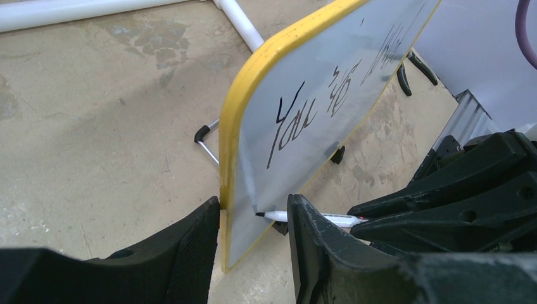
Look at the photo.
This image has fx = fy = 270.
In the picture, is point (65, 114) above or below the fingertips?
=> Above.
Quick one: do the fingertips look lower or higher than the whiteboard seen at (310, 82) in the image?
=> Lower.
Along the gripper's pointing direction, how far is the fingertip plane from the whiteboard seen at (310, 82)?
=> 2.7 centimeters.
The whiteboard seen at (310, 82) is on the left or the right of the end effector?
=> Right.
